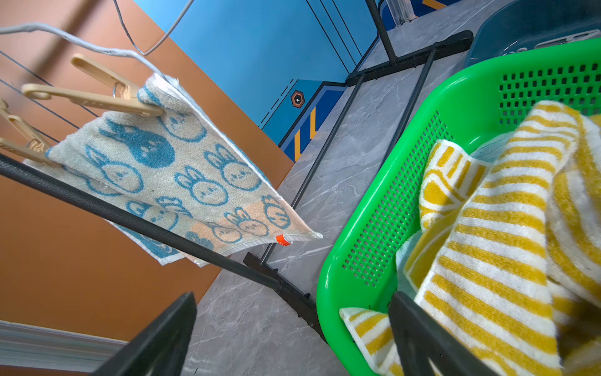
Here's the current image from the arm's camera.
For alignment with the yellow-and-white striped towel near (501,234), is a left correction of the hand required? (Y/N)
N
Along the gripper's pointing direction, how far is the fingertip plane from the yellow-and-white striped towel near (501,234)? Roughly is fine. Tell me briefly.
That'd be 5 centimetres.
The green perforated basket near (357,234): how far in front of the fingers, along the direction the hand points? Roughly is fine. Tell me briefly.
Approximately 15 centimetres.
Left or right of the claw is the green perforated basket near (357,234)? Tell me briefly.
Should be right.
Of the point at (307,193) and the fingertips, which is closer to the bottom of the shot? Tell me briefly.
The fingertips are closer to the bottom edge than the point at (307,193).
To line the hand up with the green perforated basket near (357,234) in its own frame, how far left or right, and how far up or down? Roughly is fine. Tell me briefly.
Move the gripper 8 centimetres right and 9 centimetres down.
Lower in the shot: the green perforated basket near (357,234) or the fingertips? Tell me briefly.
The fingertips are lower in the shot.
